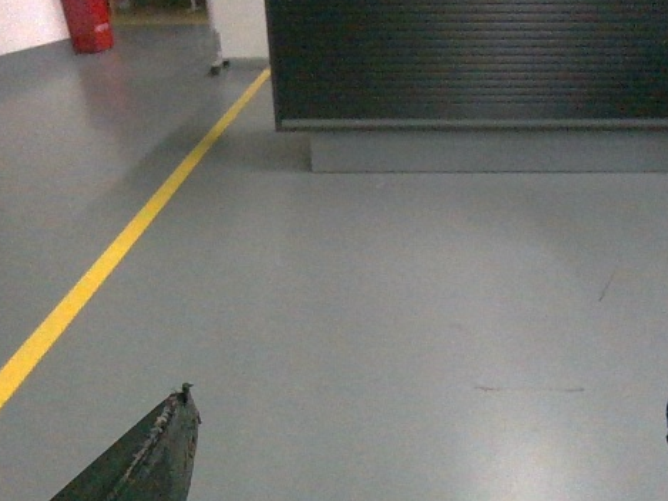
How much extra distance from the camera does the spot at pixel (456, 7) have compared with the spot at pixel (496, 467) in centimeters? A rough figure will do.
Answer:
Around 83 cm.
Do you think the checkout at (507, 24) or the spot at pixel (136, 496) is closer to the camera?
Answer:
The spot at pixel (136, 496).
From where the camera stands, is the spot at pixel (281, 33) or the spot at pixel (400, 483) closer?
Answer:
The spot at pixel (400, 483).
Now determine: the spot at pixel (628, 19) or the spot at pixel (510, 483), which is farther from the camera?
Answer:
The spot at pixel (628, 19).
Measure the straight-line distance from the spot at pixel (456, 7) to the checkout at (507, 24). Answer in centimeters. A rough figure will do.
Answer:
Around 15 cm.
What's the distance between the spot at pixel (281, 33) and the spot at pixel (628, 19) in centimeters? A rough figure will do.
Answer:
Around 97 cm.
